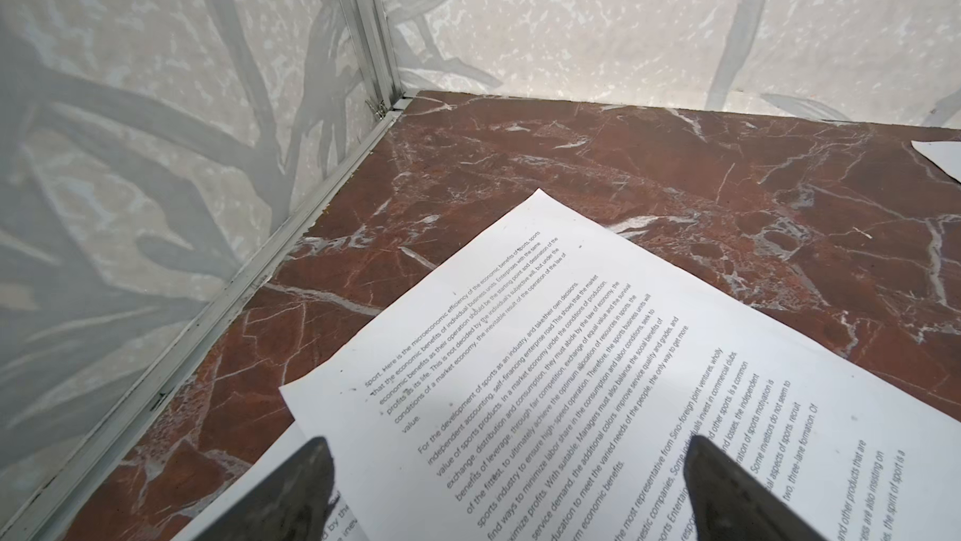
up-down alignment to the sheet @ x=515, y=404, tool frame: 56 millimetres down.
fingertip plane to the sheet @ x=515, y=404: 68 millimetres.
